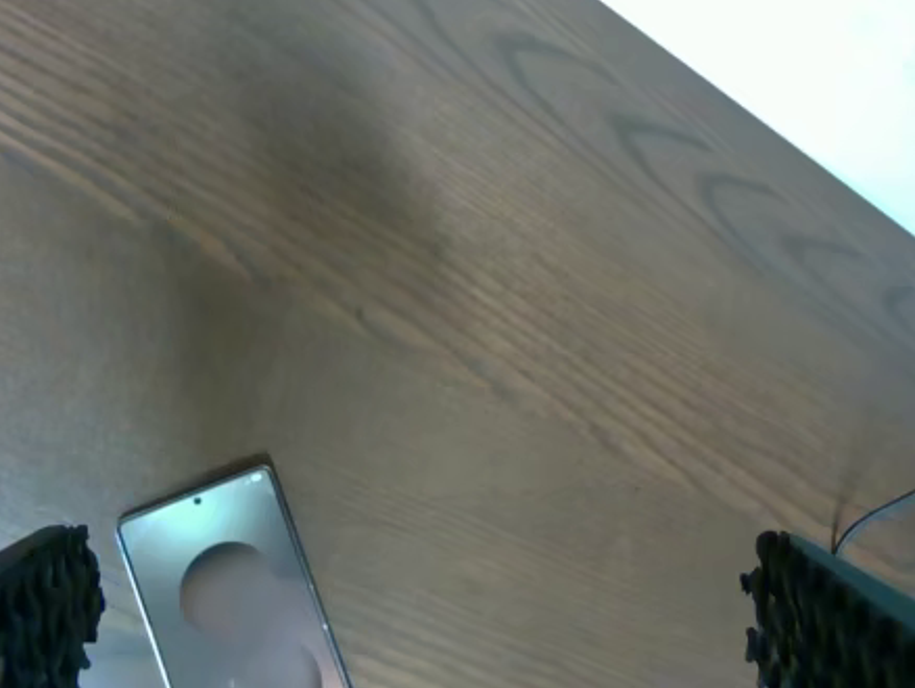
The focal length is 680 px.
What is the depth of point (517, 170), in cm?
48.1
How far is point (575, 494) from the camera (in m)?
0.443
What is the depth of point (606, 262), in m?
0.499
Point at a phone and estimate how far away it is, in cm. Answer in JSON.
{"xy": [209, 544], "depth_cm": 34.0}
